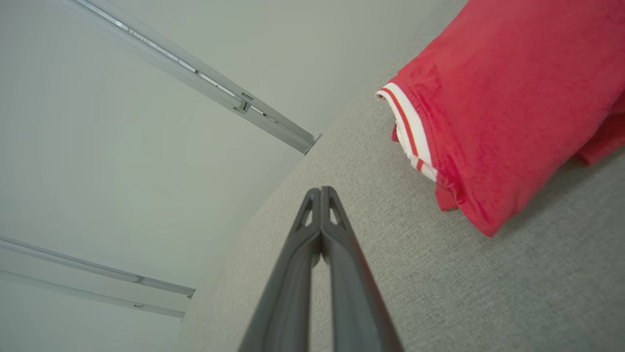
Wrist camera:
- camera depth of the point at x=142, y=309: 108.8 centimeters
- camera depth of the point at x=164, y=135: 74.4 centimeters
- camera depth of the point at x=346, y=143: 35.7 centimeters
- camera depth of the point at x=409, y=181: 22.9 centimeters
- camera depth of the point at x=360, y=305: 5.8 centimeters
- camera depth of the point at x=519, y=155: 12.7 centimeters
